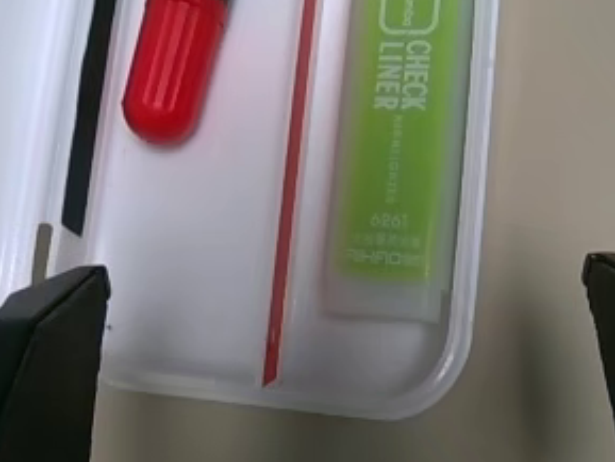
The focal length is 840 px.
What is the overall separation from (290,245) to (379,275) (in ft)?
0.076

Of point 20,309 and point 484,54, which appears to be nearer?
point 20,309

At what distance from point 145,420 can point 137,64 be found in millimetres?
74

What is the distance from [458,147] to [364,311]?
3.7 cm

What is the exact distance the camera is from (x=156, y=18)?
17.6cm

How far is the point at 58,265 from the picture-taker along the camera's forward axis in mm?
174

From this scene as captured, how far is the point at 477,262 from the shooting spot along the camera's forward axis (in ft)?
0.551

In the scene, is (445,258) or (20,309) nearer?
(20,309)

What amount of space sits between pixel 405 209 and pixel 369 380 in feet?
0.112

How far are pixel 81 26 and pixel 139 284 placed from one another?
58 mm

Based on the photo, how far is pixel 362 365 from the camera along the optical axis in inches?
6.50

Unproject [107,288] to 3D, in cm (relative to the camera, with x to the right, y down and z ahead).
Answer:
(-3.0, 0.9, 12.4)

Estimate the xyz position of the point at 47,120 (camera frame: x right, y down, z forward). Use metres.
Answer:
(-0.055, -0.024, 0.179)

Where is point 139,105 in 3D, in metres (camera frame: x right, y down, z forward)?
(-0.035, -0.026, 0.176)

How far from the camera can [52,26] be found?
0.182 m

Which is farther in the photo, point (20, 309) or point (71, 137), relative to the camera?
point (71, 137)

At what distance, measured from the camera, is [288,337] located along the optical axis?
16.9cm

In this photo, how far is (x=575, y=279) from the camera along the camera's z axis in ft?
0.543

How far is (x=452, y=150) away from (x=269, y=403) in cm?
6.1

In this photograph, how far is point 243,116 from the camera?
181 mm

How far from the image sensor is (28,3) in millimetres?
179
